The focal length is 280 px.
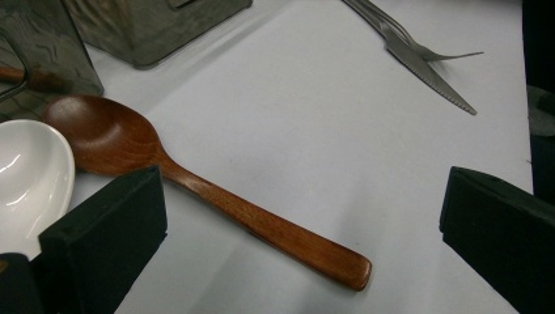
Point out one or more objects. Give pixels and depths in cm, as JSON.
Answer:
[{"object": "wooden spoon", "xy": [196, 190], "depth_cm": 13.8}, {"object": "white spoon", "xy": [30, 177], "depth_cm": 12.9}]

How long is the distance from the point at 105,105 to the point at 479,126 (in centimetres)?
24.5

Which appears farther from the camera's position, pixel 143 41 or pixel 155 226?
pixel 143 41

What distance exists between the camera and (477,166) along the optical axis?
6.93 inches

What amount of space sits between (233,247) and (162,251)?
0.03 m

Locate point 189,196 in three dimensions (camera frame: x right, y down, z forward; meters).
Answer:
(-0.044, 0.021, 0.144)

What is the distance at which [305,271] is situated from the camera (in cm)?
12.6

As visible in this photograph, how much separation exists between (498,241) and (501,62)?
0.893 ft

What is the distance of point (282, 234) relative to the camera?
13.1cm

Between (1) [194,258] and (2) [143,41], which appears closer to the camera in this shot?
(1) [194,258]

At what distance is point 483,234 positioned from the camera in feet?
0.24

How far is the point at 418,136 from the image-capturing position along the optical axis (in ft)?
0.62

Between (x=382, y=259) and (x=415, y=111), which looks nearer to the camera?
(x=382, y=259)

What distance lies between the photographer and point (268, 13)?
279 mm

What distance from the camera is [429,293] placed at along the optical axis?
12.5 centimetres

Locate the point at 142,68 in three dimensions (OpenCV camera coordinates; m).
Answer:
(-0.097, -0.064, 0.204)

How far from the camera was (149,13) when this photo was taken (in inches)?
7.33

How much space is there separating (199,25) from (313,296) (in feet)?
0.71
